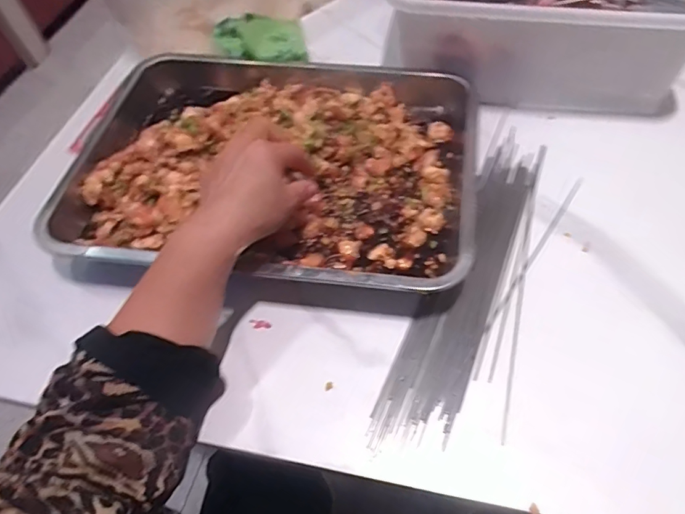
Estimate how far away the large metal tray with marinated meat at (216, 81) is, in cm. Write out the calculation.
Edge pixels: (50, 193), (475, 232)
True size ~ 43.9 cm
Apparent size = sqrt((475 - 50)**2 + (232 - 193)**2) = 427 px
Focal length ~ 470 px
Distance from the camera = focal length * true size / apparent size = 470 * 43.9 / 427 = 48.3 cm
